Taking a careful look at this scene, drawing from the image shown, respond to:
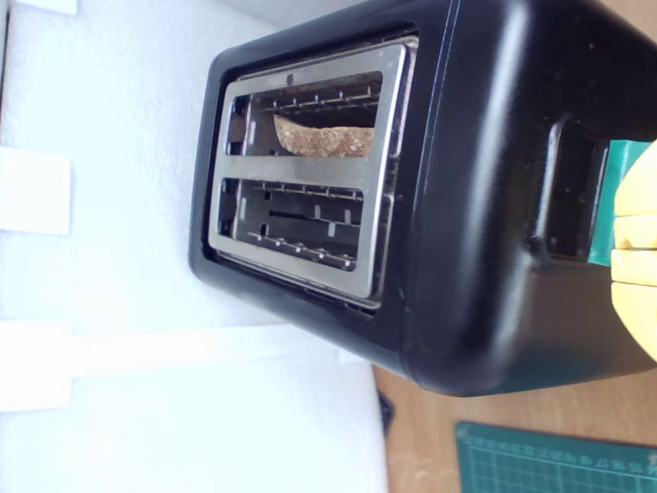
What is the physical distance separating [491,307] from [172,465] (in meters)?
0.341

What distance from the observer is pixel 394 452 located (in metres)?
0.603

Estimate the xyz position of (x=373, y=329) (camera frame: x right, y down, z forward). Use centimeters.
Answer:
(2.5, 4.6, 28.0)

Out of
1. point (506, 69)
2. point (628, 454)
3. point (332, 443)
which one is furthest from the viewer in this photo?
point (332, 443)

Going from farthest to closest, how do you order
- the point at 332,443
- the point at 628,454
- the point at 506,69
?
1. the point at 332,443
2. the point at 628,454
3. the point at 506,69

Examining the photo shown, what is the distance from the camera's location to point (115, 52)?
0.484 metres

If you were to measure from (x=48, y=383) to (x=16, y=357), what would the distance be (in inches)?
1.23

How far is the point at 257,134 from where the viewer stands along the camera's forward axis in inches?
17.41

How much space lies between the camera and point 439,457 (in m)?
0.554

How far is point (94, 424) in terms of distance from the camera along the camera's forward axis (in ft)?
1.349

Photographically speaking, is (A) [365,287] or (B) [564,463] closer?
(A) [365,287]

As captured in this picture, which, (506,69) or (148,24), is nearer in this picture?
(506,69)

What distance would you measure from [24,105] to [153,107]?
110 millimetres

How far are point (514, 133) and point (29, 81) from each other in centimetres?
40.1

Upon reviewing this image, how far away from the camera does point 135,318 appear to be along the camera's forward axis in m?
0.447

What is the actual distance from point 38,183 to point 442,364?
0.356 metres

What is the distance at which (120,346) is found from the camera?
434 mm

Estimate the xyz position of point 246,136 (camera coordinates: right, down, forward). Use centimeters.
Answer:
(-7.1, -9.5, 44.1)

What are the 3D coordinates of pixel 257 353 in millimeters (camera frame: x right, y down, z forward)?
(-73, 110, 519)

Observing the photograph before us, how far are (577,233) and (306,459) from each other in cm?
40.2

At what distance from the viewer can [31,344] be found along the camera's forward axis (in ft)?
1.294

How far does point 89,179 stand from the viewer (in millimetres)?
446

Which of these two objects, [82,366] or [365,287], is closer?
[365,287]
